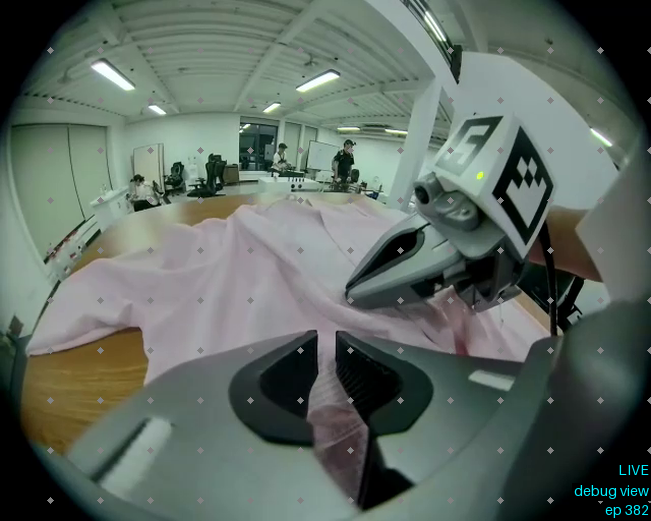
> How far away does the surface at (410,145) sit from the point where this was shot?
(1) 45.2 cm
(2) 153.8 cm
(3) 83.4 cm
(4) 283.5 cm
2
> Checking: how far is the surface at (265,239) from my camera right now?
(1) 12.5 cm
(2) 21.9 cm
2
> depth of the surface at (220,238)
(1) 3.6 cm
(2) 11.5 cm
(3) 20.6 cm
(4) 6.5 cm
3
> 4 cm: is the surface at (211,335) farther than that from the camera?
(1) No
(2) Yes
2
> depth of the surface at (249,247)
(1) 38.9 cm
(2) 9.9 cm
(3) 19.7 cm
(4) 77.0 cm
3
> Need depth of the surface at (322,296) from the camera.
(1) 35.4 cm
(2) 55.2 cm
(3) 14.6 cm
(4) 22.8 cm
3
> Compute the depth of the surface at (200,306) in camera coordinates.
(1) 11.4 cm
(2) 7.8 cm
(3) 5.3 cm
1
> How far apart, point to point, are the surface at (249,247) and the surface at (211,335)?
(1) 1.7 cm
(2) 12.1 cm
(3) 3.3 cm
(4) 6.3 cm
2
